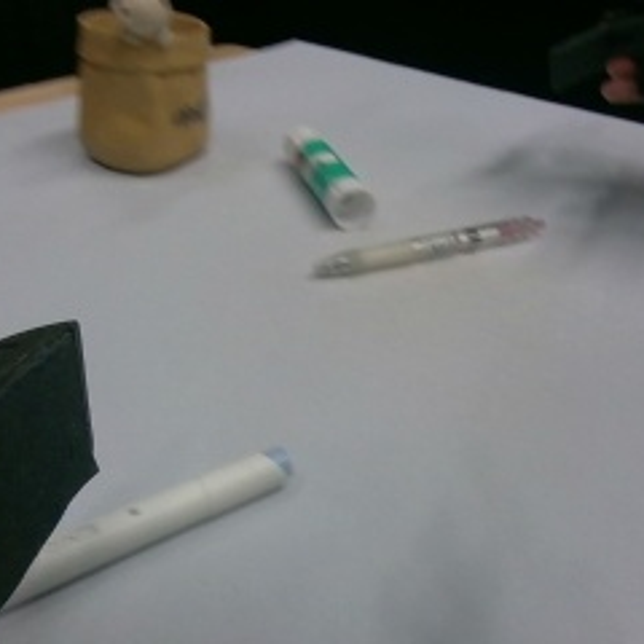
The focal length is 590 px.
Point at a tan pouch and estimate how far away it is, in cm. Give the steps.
Position in the image: (143, 81)
Edge pixels: (144, 44), (144, 173)
Span in the image = 173 - 44 = 129 px
Real span ≈ 7.1 cm
Distance = focal length · real span / span in the image = 590 · 7.1 / 129 = 32.5 cm
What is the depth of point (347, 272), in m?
0.287
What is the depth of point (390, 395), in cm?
22.0
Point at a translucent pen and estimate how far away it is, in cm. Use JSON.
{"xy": [487, 234], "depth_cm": 32.0}
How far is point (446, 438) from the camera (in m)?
0.205
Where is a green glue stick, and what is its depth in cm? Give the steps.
Position in the image: (344, 197)
Edge pixels: (313, 190), (347, 164)
Span in the image = √((347 - 313)² + (190 - 164)²) = 43 px
Real span ≈ 2.4 cm
Distance = focal length · real span / span in the image = 590 · 2.4 / 43 = 32.9 cm
